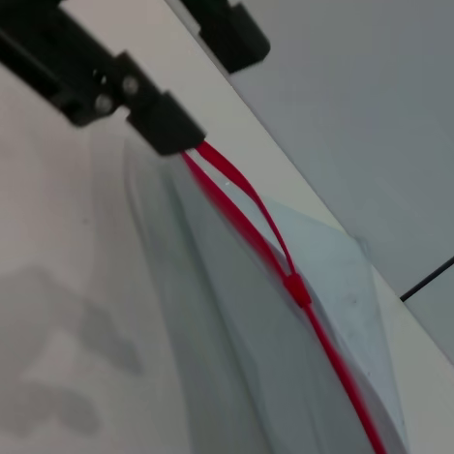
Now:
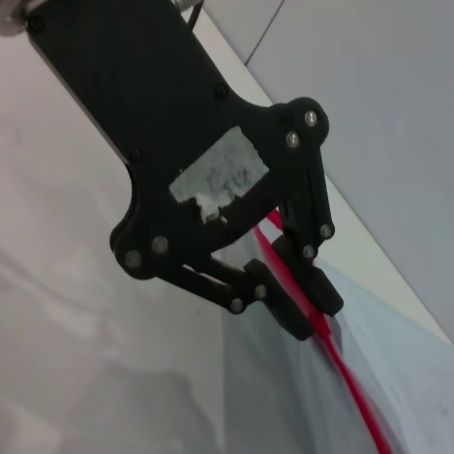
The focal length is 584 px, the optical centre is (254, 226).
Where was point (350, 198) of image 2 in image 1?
[256, 106]
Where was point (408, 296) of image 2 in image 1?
[315, 200]
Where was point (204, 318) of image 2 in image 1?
[94, 226]
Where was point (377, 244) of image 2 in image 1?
[283, 151]
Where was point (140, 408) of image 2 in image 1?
[21, 316]
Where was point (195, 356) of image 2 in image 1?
[83, 263]
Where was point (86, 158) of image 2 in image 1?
out of view
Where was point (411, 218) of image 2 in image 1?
[315, 120]
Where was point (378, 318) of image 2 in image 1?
[283, 222]
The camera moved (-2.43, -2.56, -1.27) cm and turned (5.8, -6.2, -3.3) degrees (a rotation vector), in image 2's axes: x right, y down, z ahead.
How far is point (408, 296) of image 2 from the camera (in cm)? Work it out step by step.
In image 1: (315, 200)
Lens distortion: small
Corrected for the turn = (315, 200) rotated by (-5.8, 6.2, 3.3) degrees = (380, 265)
Disparity in y = 265 - 296 = -31 px
Pixels from centre = 265 - 226 = 39 px
Depth = (focal length × move down - pixels from centre × move ahead) / disparity = (584 × (-2.56) - 39 × (-1.27)) / (-31) = (-1495.04 - (-49.53)) / (-31) = -1445.51 / (-31) = 46.6 cm
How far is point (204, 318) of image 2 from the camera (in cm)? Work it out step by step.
In image 1: (94, 226)
Lens distortion: small
Corrected for the turn = (94, 226) rotated by (-5.8, 6.2, 3.3) degrees = (158, 277)
Disparity in x = 158 - 204 = -46 px
Pixels from centre = 158 - 254 = -96 px
Depth = (focal length × move right - pixels from centre × move ahead) / disparity = (584 × (-2.43) - (-96) × (-1.27)) / (-46) = (-1419.12 - 121.92) / (-46) = -1541.04 / (-46) = 33.5 cm
